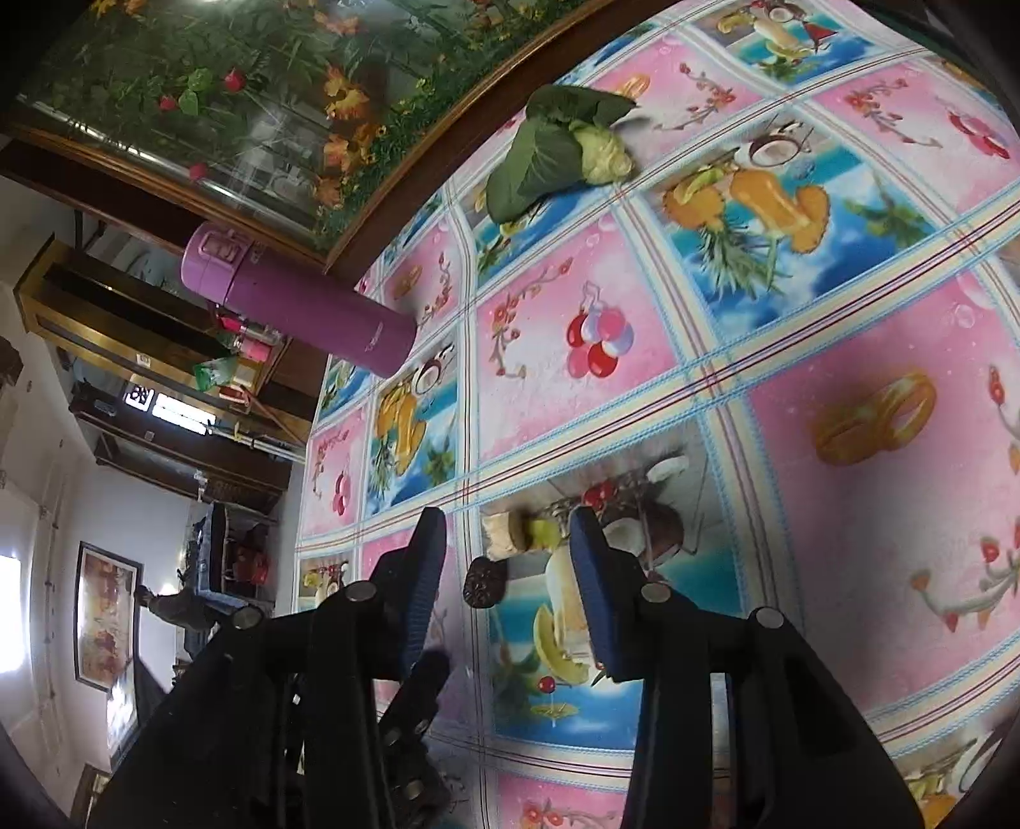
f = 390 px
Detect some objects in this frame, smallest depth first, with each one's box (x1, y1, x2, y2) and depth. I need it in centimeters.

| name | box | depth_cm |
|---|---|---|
| dark brown round object | [642, 500, 685, 561] | 13.6 |
| dark brown round object | [463, 557, 508, 609] | 18.1 |
| green leafy vegetable | [526, 85, 636, 128] | 19.0 |
| green leafy vegetable | [486, 117, 583, 224] | 22.3 |
| purple thermos bottle | [181, 223, 416, 377] | 25.4 |

